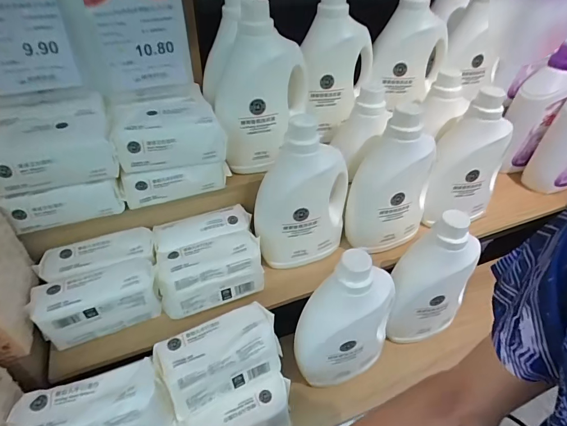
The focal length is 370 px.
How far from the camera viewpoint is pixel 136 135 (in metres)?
0.61

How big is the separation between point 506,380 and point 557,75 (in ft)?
3.29

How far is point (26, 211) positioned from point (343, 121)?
2.185ft

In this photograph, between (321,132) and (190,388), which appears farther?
(321,132)

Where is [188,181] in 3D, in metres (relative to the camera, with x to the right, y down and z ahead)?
(-0.177, -0.059, 0.689)

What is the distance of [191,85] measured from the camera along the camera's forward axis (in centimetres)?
77.4

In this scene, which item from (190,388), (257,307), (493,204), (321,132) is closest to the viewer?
(190,388)

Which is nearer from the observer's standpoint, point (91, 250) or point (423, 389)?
point (423, 389)

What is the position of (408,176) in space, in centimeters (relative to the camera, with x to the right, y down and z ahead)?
(24.0, -7.0, 70.4)

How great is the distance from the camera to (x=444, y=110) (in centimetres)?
82.0

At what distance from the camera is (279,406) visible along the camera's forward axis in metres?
0.60

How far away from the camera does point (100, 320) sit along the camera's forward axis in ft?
2.07

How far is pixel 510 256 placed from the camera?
1.143 feet

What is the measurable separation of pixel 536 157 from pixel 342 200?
2.117 ft

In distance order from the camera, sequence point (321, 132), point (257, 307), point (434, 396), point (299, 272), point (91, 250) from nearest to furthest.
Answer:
point (434, 396)
point (257, 307)
point (91, 250)
point (299, 272)
point (321, 132)

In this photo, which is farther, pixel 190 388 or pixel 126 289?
pixel 126 289

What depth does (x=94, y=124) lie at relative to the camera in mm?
643

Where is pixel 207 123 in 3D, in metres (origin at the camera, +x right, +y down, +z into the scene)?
(-0.131, -0.156, 0.639)

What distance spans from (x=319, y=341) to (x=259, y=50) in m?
0.53

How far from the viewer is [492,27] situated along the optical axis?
0.92 m

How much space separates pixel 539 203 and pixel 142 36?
1056 mm

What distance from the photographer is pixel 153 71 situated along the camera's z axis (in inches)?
28.32

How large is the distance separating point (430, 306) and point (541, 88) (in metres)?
0.74
